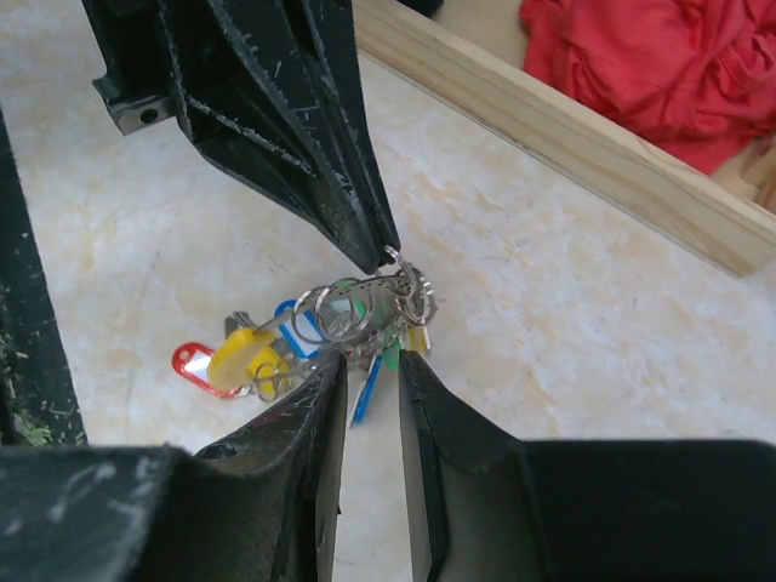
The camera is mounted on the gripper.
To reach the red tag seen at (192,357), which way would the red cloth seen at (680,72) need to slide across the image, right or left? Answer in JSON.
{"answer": "left"}

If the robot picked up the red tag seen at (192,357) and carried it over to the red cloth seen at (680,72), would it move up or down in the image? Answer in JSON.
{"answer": "up"}

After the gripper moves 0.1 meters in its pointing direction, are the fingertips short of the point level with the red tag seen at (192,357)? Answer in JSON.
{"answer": false}

